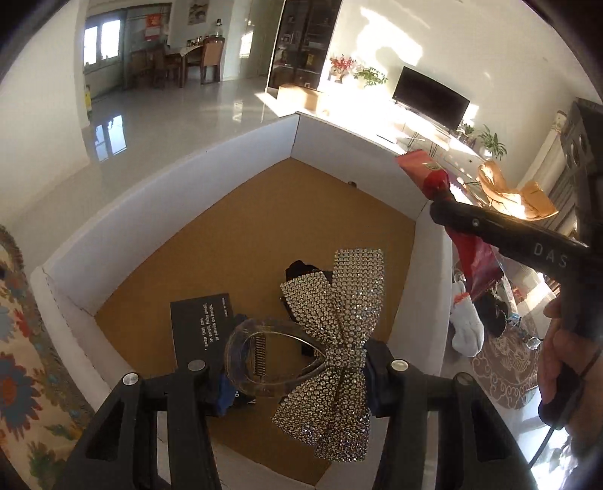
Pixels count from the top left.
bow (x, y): 339,332
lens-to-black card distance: 18 centimetres.
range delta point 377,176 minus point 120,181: -79 centimetres.
